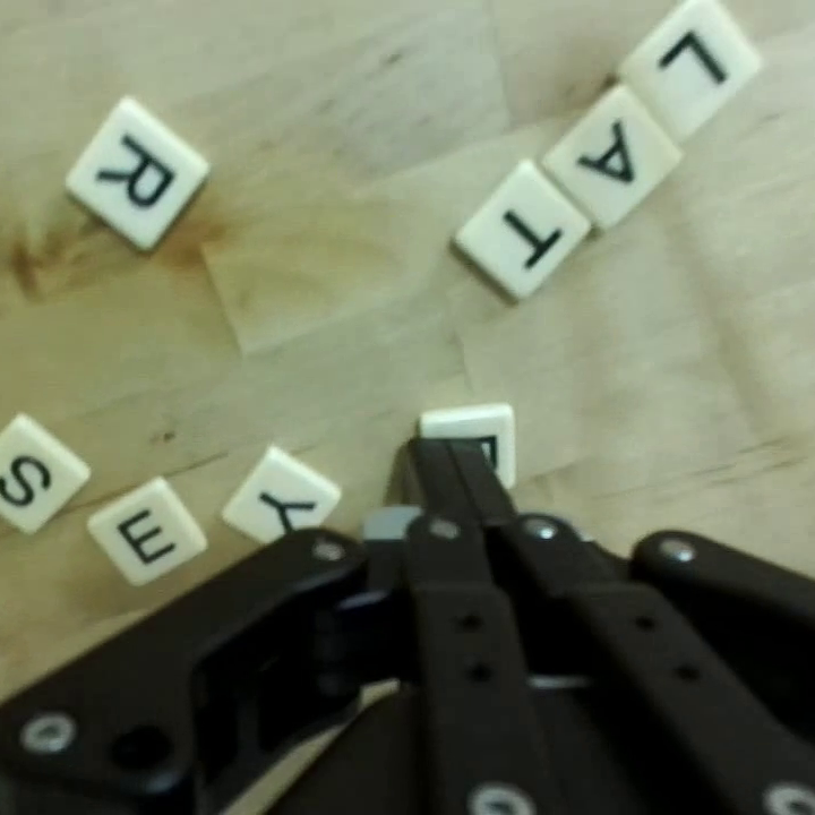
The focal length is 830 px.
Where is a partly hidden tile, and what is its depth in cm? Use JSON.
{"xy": [285, 499], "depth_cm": 17.3}
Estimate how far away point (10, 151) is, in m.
0.15
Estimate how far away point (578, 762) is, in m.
0.08
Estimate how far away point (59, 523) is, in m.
0.17
